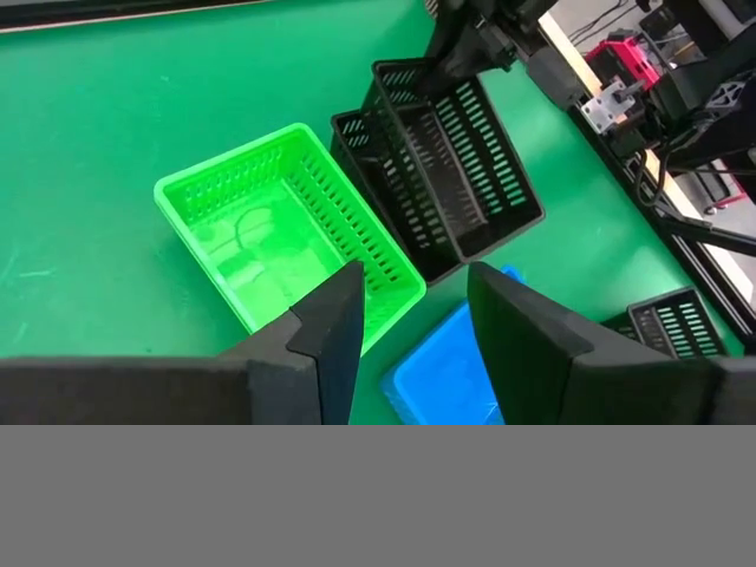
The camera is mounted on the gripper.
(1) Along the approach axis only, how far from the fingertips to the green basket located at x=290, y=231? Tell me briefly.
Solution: 183 mm from the fingertips.
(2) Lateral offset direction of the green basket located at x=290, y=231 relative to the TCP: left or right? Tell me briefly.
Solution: Left.
